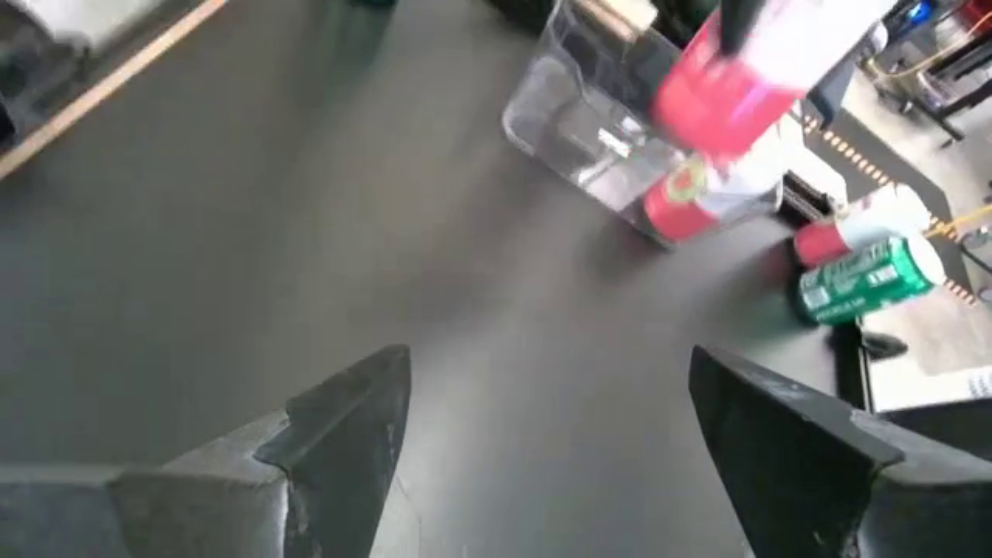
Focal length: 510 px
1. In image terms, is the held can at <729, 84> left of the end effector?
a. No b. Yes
a
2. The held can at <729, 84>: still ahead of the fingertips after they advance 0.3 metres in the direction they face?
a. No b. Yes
a
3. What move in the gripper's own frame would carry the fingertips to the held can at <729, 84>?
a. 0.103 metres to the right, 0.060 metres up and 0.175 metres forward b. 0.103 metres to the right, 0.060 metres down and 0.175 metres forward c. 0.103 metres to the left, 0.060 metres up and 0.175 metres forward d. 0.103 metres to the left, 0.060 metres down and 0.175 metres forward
a
